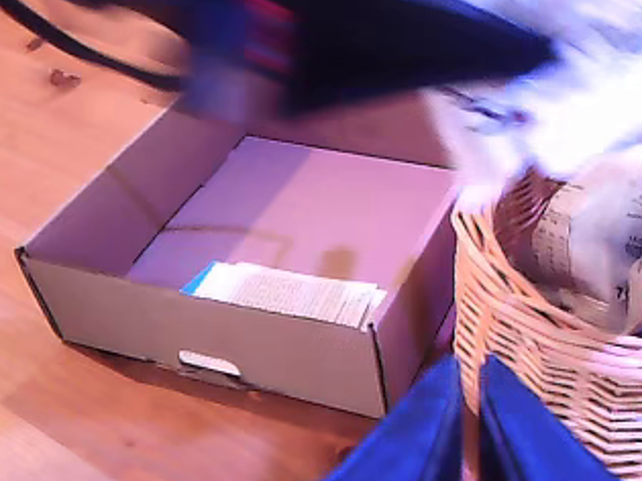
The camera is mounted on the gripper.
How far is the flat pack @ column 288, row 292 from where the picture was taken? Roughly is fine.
Approximately 51 centimetres.

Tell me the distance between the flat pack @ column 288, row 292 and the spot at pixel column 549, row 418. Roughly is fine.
Approximately 41 centimetres.

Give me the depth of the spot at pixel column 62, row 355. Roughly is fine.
About 53 centimetres from the camera.

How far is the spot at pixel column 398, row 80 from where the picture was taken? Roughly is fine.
About 26 centimetres.

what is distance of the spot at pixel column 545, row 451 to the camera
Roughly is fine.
10 centimetres, roughly.

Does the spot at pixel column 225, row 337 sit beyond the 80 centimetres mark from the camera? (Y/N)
N.

